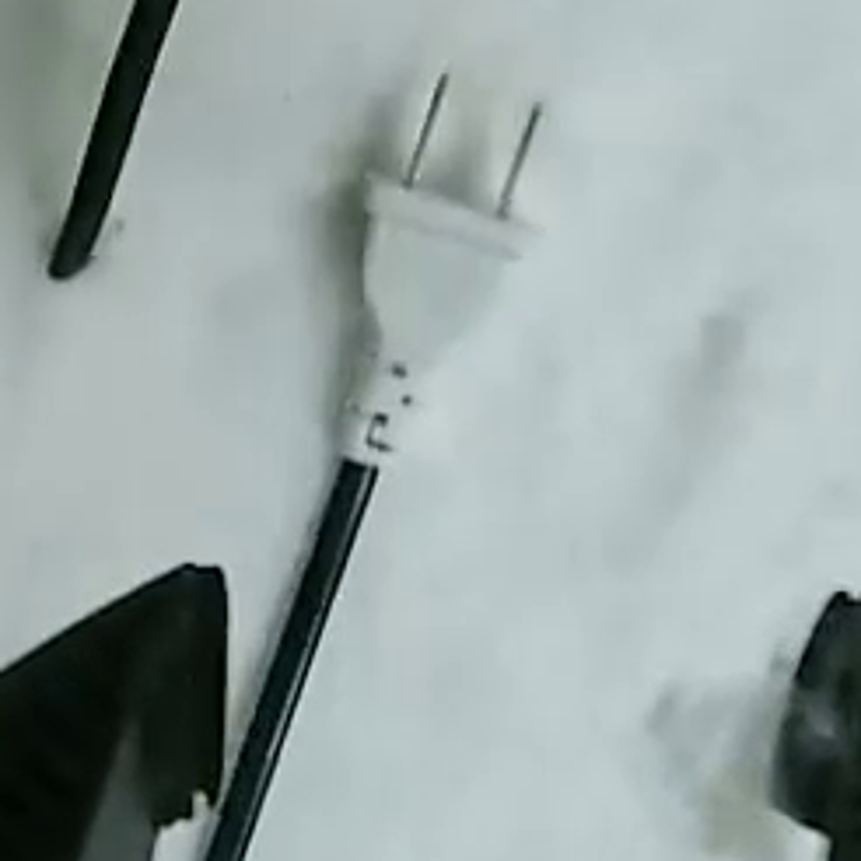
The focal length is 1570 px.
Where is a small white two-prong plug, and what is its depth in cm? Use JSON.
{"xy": [435, 257], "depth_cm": 21.8}
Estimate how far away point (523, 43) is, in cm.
22.0
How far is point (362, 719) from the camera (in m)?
0.227
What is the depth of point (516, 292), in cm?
22.3
